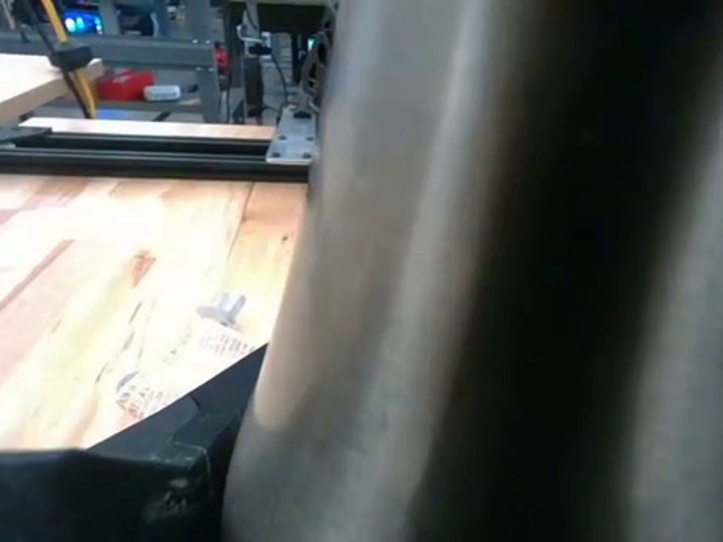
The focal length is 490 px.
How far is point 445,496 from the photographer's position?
0.055 meters

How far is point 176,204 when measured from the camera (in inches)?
14.13

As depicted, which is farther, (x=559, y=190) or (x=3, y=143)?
(x=3, y=143)

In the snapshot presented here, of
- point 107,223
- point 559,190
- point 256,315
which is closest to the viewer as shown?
point 559,190

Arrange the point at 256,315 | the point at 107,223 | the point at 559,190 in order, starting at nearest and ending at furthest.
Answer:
the point at 559,190
the point at 256,315
the point at 107,223

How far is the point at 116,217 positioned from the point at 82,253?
45mm

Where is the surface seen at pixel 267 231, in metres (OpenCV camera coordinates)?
(-0.063, -0.027, 0.335)

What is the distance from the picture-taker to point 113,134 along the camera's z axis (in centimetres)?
43.4

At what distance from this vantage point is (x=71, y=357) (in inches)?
9.28

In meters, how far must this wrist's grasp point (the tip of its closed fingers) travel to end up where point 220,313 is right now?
0.176

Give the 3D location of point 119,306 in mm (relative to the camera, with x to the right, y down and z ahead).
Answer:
(-130, 19, 267)

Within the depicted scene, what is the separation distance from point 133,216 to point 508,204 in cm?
34.5

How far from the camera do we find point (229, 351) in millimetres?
242

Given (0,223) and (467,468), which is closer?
(467,468)

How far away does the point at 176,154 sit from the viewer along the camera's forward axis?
1.368 ft

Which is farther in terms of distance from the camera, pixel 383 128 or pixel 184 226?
pixel 184 226

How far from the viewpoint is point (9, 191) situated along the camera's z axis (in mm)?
361

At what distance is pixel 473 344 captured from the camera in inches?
2.03

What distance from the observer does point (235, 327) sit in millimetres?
257

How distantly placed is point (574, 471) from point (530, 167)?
0.111ft

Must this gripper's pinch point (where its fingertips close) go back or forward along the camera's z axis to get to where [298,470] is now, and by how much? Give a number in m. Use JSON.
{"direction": "back", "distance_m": 0.048}

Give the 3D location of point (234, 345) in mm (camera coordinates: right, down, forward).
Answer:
(-63, 37, 245)

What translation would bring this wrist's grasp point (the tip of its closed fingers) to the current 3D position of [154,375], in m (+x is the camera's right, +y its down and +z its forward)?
(-0.111, 0.028, 0.120)

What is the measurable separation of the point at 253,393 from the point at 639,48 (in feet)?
0.216

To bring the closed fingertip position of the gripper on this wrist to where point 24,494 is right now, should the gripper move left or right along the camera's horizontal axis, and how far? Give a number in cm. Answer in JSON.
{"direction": "left", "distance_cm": 3.9}

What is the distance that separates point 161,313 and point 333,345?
0.753ft

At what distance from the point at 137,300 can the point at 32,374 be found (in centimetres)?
6.1
